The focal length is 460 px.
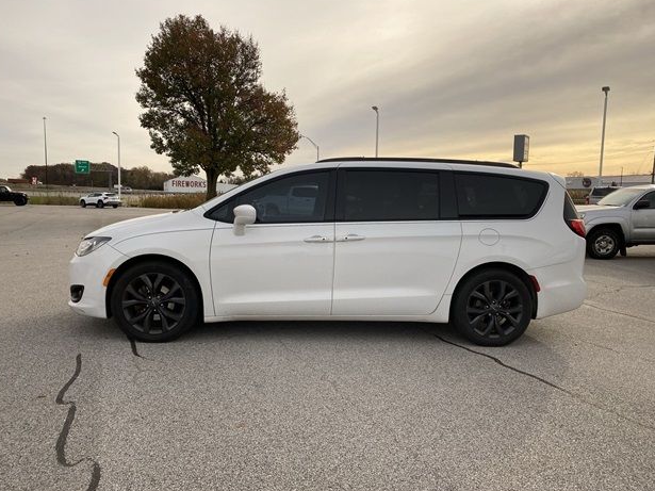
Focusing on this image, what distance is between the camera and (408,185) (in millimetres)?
4511

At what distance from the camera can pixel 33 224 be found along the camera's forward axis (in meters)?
20.1

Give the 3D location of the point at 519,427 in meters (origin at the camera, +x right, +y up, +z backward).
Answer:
(1.22, -1.16, -2.90)

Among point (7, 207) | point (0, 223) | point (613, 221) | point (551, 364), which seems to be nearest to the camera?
point (551, 364)

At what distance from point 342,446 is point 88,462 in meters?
1.38

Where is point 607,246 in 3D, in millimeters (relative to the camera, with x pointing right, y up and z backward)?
(6587, -25, -10713)

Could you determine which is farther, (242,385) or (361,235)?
(361,235)

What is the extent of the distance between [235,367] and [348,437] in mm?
1374

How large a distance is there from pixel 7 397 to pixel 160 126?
84.9 ft

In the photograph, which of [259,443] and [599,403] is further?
[599,403]

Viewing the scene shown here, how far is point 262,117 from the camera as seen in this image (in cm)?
2716

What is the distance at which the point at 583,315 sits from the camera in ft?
18.8

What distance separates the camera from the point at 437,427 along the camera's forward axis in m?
2.89

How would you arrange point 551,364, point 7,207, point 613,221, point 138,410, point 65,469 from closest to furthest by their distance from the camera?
point 65,469 → point 138,410 → point 551,364 → point 613,221 → point 7,207

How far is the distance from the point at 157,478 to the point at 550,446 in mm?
2214

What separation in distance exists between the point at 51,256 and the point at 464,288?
941cm

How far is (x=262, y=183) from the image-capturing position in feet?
14.6

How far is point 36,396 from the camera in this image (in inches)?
127

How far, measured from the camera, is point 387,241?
4358 millimetres

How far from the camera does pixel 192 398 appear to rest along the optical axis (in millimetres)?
3234

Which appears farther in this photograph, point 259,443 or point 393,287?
point 393,287

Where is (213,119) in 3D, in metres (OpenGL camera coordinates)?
(-6.55, 7.23, -26.49)

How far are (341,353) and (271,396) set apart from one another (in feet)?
3.50
